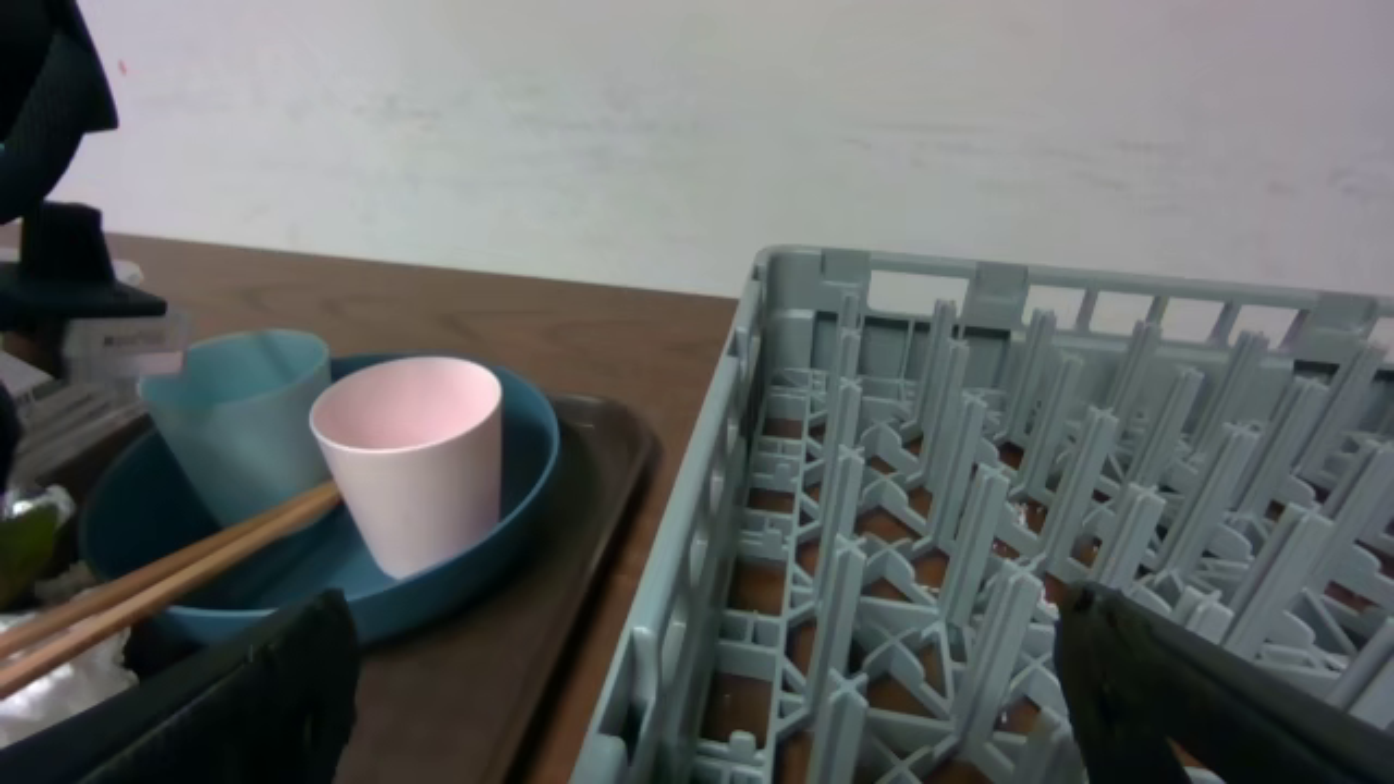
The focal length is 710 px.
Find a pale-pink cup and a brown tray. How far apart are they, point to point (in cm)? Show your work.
Pale-pink cup: pixel (408, 417), depth: about 32.4 cm
Brown tray: pixel (451, 682), depth: about 28.3 cm
Difference in the image plane: about 11.1 cm
Depth difference = 32.4 - 28.3 = 4.1 cm
Straight-line distance = sqrt(difference in the image plane^2 + depth difference^2) = sqrt(11.1^2 + 4.1^2) = 11.8 cm
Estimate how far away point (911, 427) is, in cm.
43.0
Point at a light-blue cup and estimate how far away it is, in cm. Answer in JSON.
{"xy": [229, 410], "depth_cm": 28.6}
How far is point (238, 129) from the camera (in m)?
0.659
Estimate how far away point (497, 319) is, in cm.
58.0
